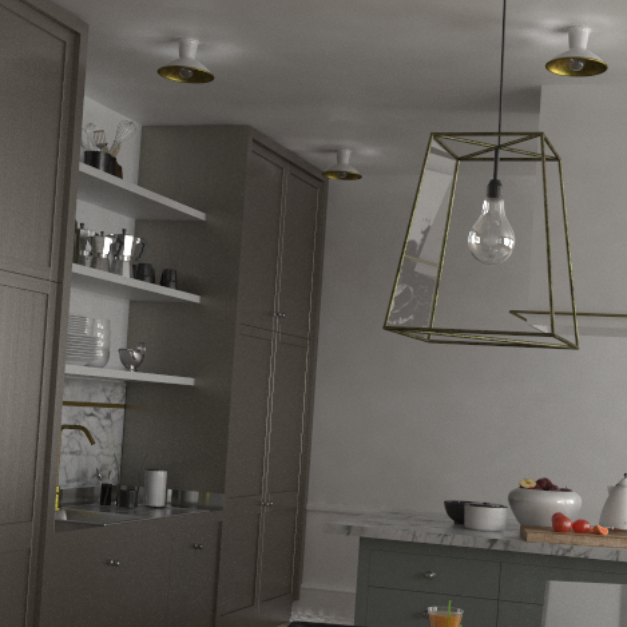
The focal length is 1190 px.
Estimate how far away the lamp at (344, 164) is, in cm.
572.0
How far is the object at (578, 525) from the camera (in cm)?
410.3
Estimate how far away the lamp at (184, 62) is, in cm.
413.6
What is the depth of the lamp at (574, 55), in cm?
375.9
